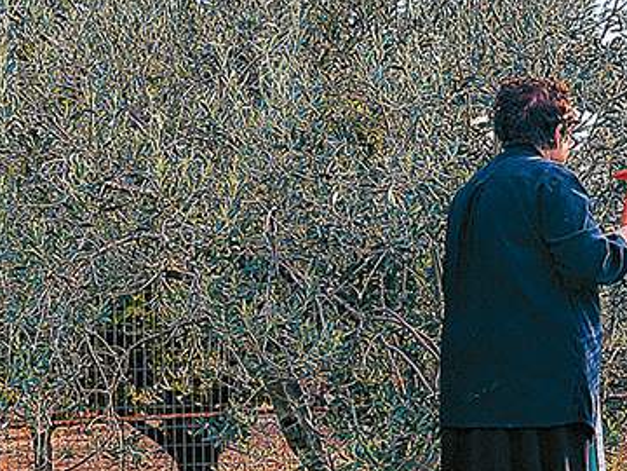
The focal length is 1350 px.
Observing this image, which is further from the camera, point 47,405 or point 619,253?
point 47,405

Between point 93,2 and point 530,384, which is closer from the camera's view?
point 530,384

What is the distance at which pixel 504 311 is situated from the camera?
4.42m

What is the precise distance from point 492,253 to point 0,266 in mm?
1852

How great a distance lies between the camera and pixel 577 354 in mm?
4413

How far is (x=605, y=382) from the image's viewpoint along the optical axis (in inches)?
232

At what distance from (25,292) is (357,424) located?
138 cm

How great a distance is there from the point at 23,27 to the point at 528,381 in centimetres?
258

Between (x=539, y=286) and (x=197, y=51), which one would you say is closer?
(x=539, y=286)

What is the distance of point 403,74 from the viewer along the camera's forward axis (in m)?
5.05

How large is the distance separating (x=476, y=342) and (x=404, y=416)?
1.00 m

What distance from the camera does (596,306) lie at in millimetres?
4527

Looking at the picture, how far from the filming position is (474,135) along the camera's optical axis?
215 inches

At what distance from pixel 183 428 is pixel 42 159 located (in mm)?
3764

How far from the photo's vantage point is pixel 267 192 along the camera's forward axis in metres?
5.03

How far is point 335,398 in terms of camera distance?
5529mm

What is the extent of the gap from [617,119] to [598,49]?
318mm

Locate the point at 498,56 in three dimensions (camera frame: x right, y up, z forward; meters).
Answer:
(0.72, 0.70, 5.27)

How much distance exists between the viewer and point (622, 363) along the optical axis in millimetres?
5799

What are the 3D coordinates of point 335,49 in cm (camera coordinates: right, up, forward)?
(11, 87, 638)

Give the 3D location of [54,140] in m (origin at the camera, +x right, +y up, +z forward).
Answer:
(-0.98, 0.36, 5.25)

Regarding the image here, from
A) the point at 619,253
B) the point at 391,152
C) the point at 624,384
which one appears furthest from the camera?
the point at 624,384

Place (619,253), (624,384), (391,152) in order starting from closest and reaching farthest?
(619,253) < (391,152) < (624,384)
